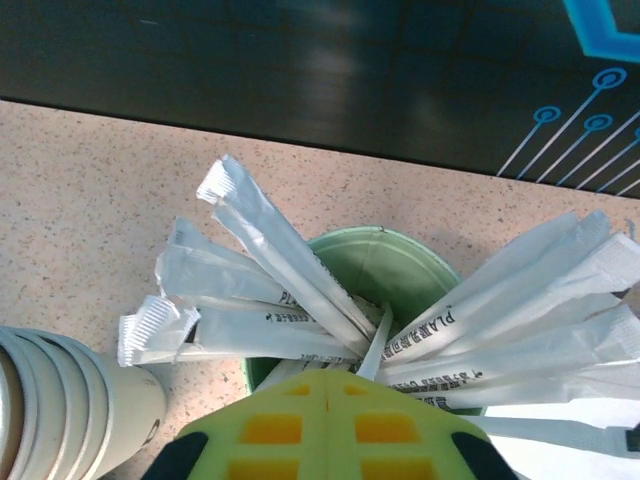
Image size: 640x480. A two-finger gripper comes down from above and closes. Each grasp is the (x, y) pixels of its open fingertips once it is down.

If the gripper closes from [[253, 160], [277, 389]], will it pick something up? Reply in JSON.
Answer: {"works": true}

